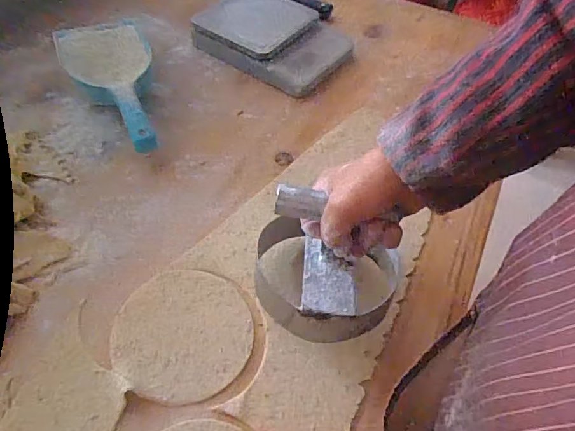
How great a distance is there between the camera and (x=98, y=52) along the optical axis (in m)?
0.643

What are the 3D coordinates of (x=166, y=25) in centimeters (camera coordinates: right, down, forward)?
(-21.1, -33.1, 78.3)

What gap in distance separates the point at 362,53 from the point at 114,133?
42.0cm

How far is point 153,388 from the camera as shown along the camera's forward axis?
1.345ft

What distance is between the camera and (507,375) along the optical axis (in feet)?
0.801

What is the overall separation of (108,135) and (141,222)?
0.158 metres

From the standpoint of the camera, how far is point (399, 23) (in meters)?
0.826

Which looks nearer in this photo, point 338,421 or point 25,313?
point 338,421

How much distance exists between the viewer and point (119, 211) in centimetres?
53.2

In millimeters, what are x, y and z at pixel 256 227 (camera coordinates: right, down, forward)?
(-35, 14, 518)

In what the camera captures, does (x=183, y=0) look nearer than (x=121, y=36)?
No

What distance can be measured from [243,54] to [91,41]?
0.218 m

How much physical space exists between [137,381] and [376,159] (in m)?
0.291

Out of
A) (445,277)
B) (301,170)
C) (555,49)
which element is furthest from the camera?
(301,170)

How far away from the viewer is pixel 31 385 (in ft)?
1.343

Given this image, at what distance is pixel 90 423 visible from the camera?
1.293ft

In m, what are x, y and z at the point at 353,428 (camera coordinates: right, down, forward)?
(0.059, 0.191, 0.403)

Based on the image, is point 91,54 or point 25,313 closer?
point 25,313

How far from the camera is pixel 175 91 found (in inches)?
26.19

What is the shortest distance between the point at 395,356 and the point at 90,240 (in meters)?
0.353

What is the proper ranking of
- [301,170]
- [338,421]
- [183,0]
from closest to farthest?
[338,421] < [301,170] < [183,0]

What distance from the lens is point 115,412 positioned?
0.399m

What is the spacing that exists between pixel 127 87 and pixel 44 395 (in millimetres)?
363
